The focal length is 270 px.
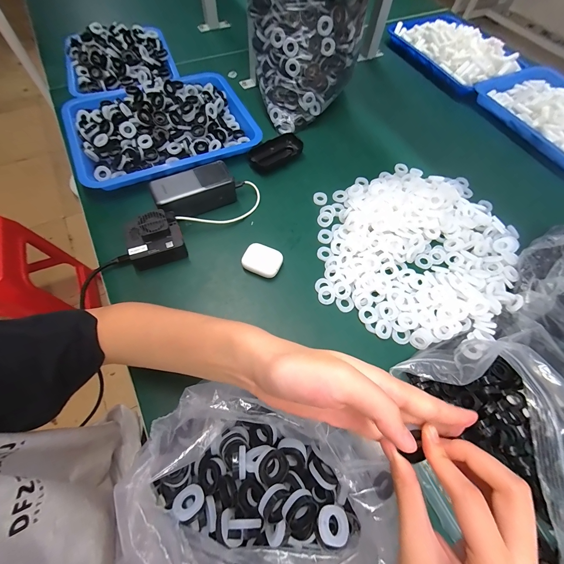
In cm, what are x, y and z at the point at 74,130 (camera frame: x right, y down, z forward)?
(-37.8, -27.7, 50.1)

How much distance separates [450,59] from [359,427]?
36.46 inches

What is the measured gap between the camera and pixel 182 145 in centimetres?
50.2

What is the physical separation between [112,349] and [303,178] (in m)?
0.424

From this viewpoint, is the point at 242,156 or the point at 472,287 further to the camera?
the point at 242,156

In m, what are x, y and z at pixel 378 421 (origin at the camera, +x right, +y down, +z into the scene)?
(0.053, 0.077, 0.151)

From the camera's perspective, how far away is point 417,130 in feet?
2.070

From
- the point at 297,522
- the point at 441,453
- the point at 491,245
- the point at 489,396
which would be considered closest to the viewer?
the point at 441,453

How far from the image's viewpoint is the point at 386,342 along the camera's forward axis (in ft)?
1.275

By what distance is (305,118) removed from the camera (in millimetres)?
576

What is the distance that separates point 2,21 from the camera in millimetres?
769

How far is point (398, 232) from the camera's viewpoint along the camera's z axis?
1.477 ft

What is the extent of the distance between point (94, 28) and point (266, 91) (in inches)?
15.28

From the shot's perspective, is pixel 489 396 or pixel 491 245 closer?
pixel 489 396

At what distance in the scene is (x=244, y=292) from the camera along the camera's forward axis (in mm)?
407

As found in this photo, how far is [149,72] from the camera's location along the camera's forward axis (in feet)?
1.891

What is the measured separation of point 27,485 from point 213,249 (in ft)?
1.042

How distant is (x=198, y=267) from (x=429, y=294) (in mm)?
347

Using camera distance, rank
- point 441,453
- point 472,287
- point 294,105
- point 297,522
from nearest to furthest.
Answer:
point 441,453 < point 297,522 < point 472,287 < point 294,105

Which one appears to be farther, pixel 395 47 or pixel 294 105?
pixel 395 47

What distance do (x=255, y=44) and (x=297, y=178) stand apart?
267mm

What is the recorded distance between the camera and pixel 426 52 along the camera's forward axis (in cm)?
72.9

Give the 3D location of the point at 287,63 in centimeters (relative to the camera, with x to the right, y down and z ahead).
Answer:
(1.1, -39.8, 50.1)
